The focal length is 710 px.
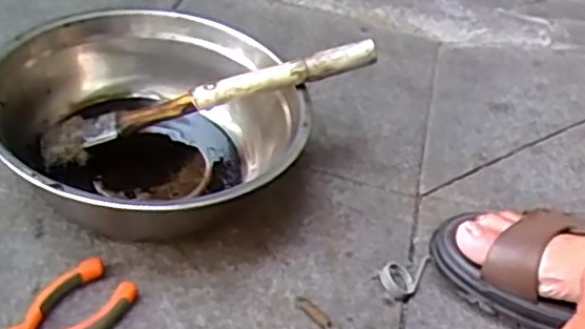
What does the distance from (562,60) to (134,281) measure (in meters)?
0.558

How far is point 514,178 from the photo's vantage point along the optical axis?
2.146ft

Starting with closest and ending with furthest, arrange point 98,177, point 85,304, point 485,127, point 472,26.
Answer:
point 85,304, point 98,177, point 485,127, point 472,26

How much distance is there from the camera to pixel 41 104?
0.602 m

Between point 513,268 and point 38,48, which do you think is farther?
point 38,48

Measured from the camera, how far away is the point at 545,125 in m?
0.716

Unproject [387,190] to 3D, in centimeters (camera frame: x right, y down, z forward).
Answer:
(8.3, 2.3, 62.9)

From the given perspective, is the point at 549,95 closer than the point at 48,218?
No

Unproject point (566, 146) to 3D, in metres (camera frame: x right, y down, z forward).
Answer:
(0.265, -0.017, 0.691)

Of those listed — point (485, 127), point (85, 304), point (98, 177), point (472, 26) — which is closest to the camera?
point (85, 304)

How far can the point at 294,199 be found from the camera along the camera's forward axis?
1.970 ft

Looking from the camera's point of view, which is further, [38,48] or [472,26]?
[472,26]

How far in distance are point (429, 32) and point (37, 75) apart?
0.447m

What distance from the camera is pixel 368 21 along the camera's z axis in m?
0.833

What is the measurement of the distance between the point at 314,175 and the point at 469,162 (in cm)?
15.4

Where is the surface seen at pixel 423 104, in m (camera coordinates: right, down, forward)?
(0.135, -0.062, 0.737)

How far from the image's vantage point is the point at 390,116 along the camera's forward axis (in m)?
0.710

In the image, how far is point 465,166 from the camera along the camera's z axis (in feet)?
2.181

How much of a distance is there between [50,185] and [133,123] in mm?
120

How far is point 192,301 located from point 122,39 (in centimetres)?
26.2

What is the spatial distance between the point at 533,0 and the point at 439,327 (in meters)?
0.549

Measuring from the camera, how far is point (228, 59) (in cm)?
65.6

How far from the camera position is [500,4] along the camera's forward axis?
898mm
